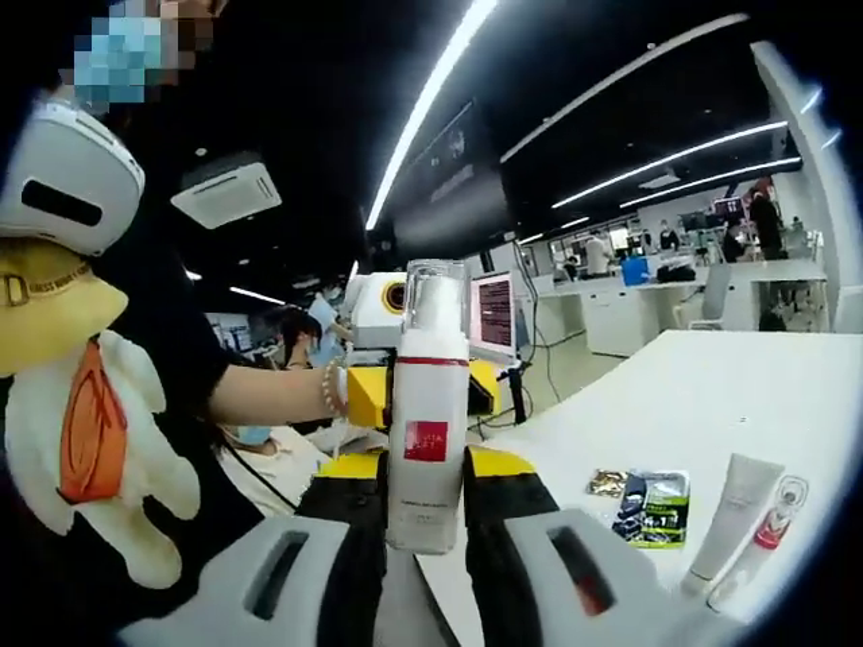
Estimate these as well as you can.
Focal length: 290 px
width of the white bottle at (433, 371)?
[1] 16 mm
[2] 26 mm
[3] 10 mm
[4] 6 mm
[2] 26 mm
I want to know how far the white bottle at (433, 371) is from the camera.
[1] 178 mm
[2] 102 mm
[3] 311 mm
[4] 58 mm
[2] 102 mm
